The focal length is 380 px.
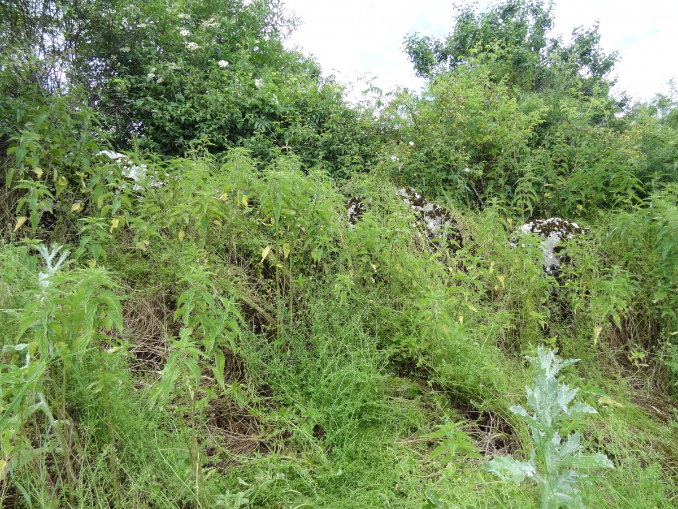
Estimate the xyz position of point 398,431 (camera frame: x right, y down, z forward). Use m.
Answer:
(0.35, 1.03, 2.21)

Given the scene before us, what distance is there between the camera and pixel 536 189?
4.78 meters

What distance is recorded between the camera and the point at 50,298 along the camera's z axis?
140 cm

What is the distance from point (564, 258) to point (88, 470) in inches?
162

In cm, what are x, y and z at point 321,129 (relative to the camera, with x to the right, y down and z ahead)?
(-26, -187, 567)

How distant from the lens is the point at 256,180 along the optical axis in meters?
2.77

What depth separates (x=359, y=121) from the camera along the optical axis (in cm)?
580

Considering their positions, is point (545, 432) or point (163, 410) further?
point (163, 410)

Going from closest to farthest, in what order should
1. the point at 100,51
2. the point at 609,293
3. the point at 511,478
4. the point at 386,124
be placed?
the point at 511,478 → the point at 609,293 → the point at 100,51 → the point at 386,124

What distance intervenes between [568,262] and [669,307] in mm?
927

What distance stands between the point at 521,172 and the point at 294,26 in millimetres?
6763

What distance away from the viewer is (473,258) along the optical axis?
9.93ft

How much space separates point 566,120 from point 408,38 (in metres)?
9.42

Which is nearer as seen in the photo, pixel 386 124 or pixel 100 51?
pixel 100 51

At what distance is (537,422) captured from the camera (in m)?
1.64

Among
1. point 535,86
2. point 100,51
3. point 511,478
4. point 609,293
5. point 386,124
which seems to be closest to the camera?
point 511,478

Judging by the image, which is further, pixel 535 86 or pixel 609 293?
pixel 535 86

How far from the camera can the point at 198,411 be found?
2131 mm

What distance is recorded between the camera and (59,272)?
1544mm

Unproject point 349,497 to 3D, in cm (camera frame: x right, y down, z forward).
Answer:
(5, 115, 179)

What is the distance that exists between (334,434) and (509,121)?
441 cm

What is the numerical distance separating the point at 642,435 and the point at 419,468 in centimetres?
133

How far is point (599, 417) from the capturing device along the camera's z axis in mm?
2363
